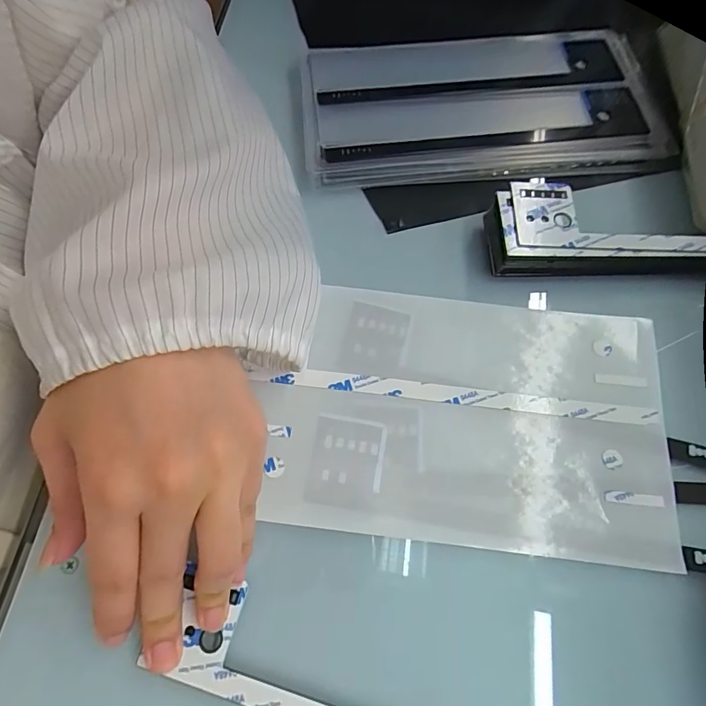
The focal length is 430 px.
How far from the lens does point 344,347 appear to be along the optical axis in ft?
0.801

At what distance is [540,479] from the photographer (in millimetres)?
222

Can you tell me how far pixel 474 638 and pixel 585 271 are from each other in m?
0.207

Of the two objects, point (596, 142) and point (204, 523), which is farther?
point (596, 142)

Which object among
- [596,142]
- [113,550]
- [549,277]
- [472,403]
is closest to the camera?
[113,550]

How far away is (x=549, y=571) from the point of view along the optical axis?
0.681 ft

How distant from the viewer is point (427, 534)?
21.1 cm

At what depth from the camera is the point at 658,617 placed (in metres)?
0.211

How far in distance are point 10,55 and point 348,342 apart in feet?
0.689

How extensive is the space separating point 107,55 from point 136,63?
0.042 feet

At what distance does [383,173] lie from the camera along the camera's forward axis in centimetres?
28.1

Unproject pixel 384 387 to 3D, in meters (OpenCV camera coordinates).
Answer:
(0.017, 0.019, 0.236)

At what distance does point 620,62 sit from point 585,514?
317 millimetres

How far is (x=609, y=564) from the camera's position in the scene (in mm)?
209

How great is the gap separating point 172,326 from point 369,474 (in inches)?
4.66

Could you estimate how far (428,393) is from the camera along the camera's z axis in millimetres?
236

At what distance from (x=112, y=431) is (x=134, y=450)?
0.038 feet

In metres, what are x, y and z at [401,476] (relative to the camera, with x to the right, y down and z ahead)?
(0.025, 0.063, 0.221)

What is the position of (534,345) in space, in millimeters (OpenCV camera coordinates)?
(104, -4, 248)

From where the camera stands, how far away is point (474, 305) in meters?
0.257

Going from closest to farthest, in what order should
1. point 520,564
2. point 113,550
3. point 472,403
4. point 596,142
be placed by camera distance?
point 113,550, point 520,564, point 472,403, point 596,142

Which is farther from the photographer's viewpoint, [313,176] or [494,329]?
[313,176]

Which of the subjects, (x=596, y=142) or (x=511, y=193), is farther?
(x=596, y=142)
